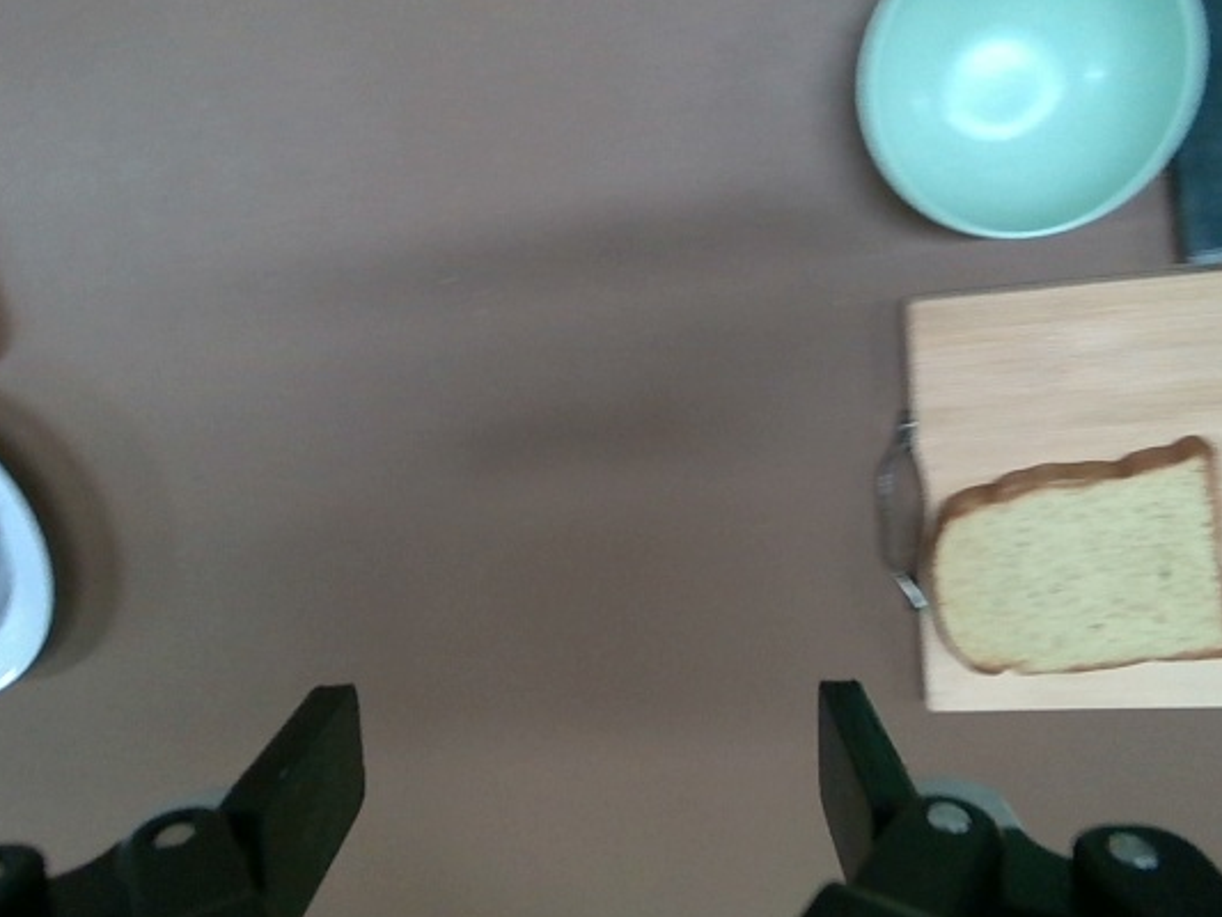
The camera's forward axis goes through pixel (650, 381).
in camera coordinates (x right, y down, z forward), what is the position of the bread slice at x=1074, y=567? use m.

[0.214, 0.094, 0.445]

